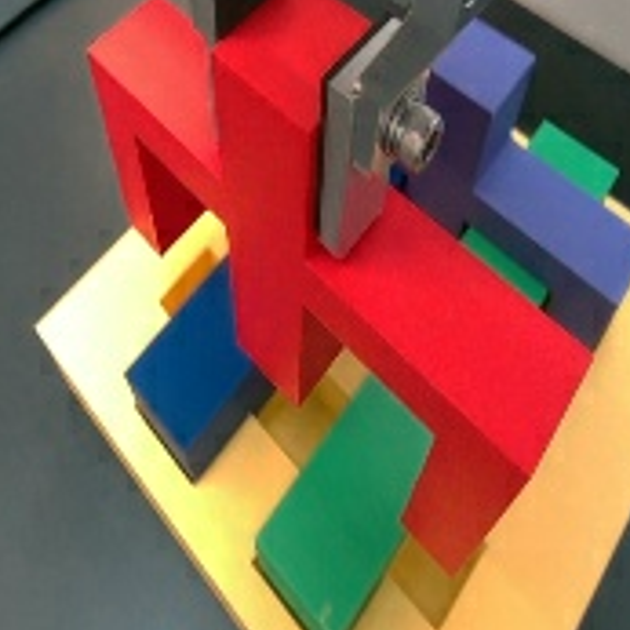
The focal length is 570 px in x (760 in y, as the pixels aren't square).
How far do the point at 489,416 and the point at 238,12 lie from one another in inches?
3.65

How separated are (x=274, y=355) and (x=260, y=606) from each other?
76 mm

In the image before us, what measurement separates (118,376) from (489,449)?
0.566ft

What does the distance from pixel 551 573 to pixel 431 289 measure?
0.124 m

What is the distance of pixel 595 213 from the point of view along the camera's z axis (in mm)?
236

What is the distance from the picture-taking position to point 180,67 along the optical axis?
6.98 inches

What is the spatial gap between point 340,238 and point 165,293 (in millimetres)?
150

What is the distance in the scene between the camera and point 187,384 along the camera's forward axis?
0.219 meters

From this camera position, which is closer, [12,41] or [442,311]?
[442,311]

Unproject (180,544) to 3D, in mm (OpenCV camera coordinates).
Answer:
(-65, 83, 272)

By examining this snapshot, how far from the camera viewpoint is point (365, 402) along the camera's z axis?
8.62 inches

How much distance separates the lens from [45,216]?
349 millimetres

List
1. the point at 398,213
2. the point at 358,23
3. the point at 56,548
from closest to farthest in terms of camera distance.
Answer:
the point at 358,23
the point at 398,213
the point at 56,548

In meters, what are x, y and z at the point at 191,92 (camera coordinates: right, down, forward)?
(-0.039, -0.052, 0.173)

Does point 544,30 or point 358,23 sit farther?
point 544,30

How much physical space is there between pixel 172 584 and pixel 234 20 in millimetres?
207

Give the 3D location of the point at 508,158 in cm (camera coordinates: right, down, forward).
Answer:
(8.1, -5.0, 24.7)

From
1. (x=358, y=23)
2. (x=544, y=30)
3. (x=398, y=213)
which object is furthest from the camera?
(x=544, y=30)

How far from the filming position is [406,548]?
0.238 meters

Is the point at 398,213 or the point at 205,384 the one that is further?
the point at 205,384

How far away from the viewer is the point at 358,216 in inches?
5.54

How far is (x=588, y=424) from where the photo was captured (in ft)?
0.813

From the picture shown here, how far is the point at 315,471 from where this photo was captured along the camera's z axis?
208 mm
